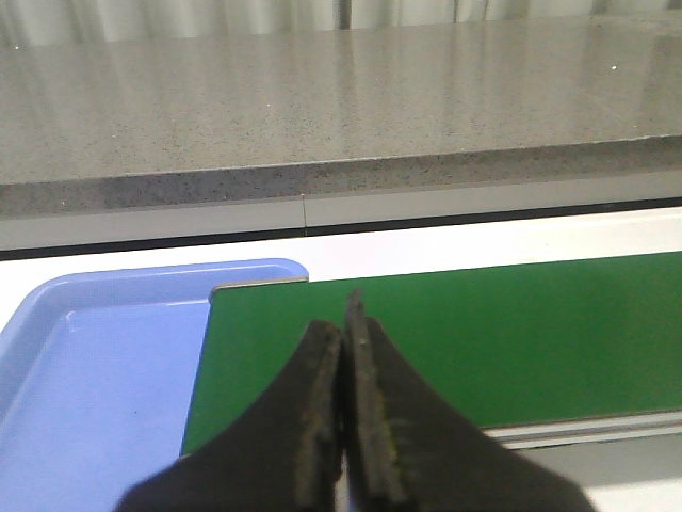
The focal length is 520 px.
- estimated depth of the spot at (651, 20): 1022mm
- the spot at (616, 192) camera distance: 610mm
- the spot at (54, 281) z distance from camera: 496mm
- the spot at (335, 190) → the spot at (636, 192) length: 351mm
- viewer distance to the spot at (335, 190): 572mm
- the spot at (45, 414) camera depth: 407mm
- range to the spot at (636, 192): 613mm
